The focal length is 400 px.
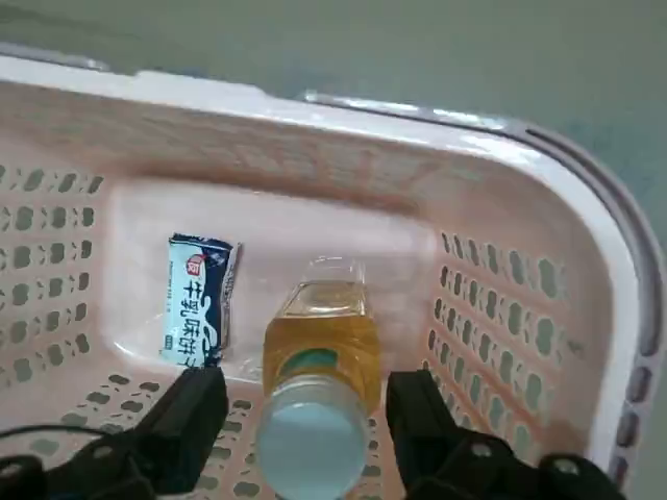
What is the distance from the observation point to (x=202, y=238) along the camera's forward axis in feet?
0.936

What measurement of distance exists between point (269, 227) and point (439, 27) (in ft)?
0.586

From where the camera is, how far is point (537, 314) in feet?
0.511

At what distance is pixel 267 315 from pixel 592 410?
21.3cm

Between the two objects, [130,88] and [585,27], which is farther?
[585,27]

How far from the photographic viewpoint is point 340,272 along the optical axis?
0.287 m

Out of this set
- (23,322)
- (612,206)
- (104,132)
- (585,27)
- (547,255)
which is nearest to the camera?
(612,206)

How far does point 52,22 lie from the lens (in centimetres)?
27.8

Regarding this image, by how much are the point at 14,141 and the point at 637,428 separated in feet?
0.896

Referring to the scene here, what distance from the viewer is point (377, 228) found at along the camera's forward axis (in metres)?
0.283

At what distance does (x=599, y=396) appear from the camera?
4.76 inches

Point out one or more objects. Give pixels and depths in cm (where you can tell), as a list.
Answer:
- packet (194,296): 27.2 cm
- bottle (322,349)

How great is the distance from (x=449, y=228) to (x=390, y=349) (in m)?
0.101

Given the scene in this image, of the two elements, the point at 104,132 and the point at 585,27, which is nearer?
the point at 104,132

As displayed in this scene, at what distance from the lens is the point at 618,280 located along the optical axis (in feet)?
0.376

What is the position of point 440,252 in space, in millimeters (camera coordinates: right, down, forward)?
(70, -1, 273)

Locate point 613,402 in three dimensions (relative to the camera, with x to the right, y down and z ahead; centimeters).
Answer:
(8.3, 4.4, 12.0)

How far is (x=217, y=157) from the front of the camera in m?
0.240
